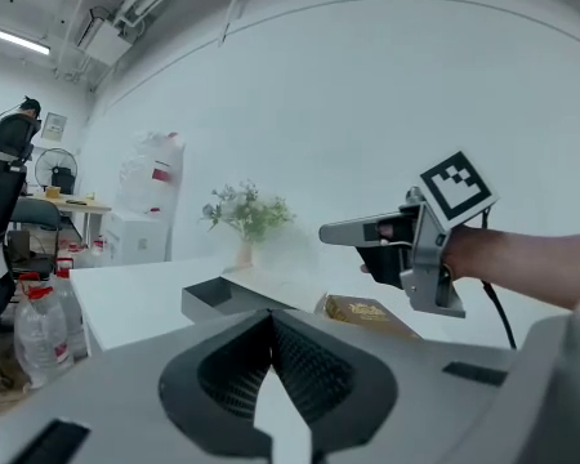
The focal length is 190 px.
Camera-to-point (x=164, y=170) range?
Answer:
Judging by eye, point (x=164, y=170) is 92.9 cm from the camera.
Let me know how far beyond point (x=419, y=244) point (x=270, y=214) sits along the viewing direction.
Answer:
Behind point (x=419, y=244), at a greater camera distance, sits point (x=270, y=214), by 40.3 cm.
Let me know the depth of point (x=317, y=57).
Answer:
Looking through the camera, point (x=317, y=57) is about 67.8 cm away.
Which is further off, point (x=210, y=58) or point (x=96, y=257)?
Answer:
Of point (x=210, y=58) and point (x=96, y=257), the one sitting further away is point (x=96, y=257).
